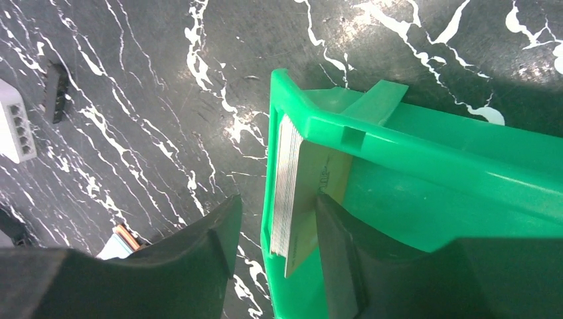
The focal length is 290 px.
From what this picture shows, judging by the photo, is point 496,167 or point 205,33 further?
point 205,33

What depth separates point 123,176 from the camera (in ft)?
1.026

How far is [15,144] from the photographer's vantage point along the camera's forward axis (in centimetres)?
36.2

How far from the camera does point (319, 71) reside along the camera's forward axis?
0.166 meters

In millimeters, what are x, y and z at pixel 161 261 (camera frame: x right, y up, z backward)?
(-26, -21, -62)

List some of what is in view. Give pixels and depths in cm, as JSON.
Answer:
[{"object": "green bin", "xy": [425, 160], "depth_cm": 8.3}]

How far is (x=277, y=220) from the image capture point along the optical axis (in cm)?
13.7

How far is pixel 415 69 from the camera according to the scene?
143 millimetres

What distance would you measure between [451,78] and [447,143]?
43 millimetres

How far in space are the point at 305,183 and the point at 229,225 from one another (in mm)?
38

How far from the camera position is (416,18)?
134mm

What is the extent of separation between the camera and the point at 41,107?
0.319 meters

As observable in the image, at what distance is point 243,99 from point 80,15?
0.547ft

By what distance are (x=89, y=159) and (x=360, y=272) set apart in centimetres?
36.1

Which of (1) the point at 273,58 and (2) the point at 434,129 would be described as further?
(1) the point at 273,58

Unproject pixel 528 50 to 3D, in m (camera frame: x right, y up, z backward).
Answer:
(0.105, 0.047, -0.121)

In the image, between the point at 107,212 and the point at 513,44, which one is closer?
the point at 513,44

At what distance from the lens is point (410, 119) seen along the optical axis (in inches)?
5.23
